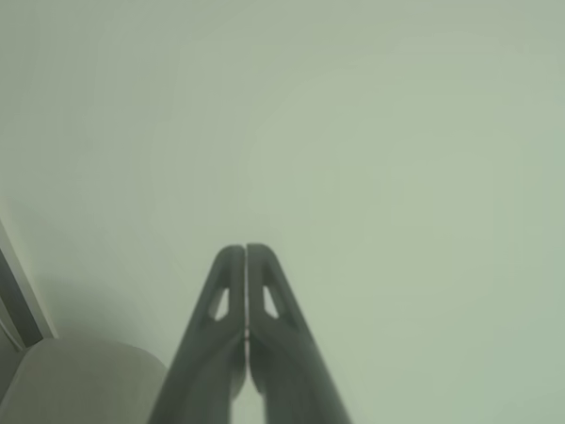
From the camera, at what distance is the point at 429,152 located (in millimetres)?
675

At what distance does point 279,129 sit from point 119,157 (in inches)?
9.56

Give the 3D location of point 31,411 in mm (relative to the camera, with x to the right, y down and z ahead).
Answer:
(-350, 280, 613)

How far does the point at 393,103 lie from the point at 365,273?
0.302 metres

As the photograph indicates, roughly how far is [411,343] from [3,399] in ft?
2.300

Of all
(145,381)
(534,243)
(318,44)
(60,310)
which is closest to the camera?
(318,44)

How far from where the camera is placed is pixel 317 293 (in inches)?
32.45

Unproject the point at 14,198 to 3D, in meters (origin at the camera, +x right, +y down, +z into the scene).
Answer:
(-0.430, -0.023, 0.715)

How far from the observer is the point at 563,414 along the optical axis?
969mm

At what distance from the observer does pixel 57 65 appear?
602 millimetres

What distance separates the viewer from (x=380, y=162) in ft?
2.245

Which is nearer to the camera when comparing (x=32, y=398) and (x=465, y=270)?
(x=32, y=398)

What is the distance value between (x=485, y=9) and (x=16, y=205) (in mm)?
732

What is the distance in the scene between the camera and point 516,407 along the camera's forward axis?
972mm

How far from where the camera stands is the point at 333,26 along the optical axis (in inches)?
22.92

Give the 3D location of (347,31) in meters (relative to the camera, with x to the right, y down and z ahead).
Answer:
(0.081, -0.226, 0.585)

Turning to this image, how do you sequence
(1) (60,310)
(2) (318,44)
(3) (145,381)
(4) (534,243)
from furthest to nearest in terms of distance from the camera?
(1) (60,310) > (4) (534,243) > (3) (145,381) > (2) (318,44)

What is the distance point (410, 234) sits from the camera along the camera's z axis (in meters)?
0.754

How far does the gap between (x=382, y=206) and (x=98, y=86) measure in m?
0.452

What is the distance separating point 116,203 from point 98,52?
23.5 centimetres

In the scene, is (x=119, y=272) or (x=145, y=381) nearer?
(x=145, y=381)

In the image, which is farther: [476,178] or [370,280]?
[370,280]

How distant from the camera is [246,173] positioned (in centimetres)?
69.4
